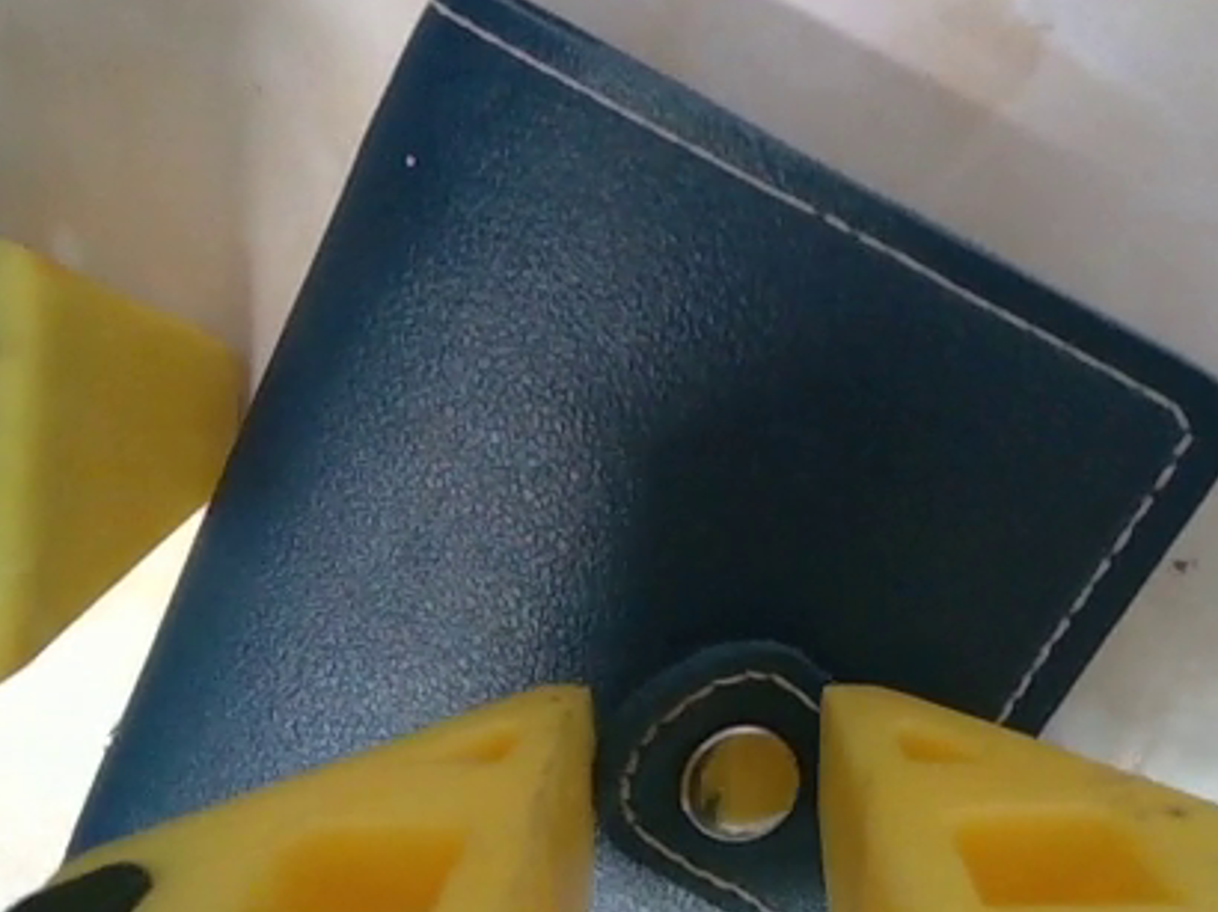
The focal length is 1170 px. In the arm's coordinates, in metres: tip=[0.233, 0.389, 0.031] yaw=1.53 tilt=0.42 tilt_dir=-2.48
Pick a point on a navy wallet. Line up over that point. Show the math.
Navy wallet: at (646, 414)
Spot straight below the gripper: (710, 740)
Offset right in the image ≈ -0.007 m
Offset up in the image ≈ 0.025 m
Image right, in the arm's axes = (cos(yaw), sin(yaw)) = (cos(1.53), sin(1.53)) = (0.041, 0.999)
Image up, in the arm's axes = (-sin(yaw), cos(yaw)) = (-0.999, 0.041)
Move = offset right × image right + offset up × image up = -0.007 × (0.041, 0.999) + 0.025 × (-0.999, 0.041) = (-0.025, -0.006) m
Goal = tip + move = (0.233, 0.389) + (-0.025, -0.006) = (0.208, 0.383) m
Length of the move = √((-0.025)² + (-0.006)²) = 0.026 m
Already lined up (within 0.02 m)? 0.026 ≥ 0.02, so no
